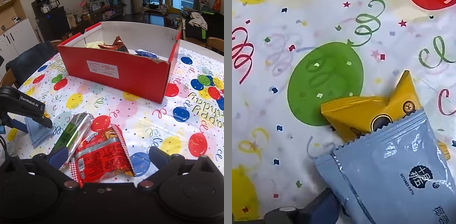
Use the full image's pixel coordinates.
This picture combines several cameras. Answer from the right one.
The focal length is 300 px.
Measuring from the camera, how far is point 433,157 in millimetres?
137

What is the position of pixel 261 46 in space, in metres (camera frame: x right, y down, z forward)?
(-0.054, -0.041, 0.185)

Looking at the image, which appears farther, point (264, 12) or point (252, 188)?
point (264, 12)

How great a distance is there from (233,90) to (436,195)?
0.133 meters

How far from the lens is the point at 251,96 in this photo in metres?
0.178

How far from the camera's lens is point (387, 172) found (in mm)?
137

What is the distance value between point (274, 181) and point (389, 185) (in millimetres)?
70

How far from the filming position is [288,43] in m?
0.184

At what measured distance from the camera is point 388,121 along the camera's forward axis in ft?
0.471

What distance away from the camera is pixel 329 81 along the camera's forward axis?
0.584 ft

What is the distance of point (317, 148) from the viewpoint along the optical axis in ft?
0.559

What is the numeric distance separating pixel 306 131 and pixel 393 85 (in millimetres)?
58

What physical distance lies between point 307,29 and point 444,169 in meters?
0.118

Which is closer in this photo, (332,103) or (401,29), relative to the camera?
(332,103)

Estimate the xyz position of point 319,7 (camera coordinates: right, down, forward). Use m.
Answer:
(-0.018, -0.068, 0.188)

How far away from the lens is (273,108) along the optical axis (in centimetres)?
17.6
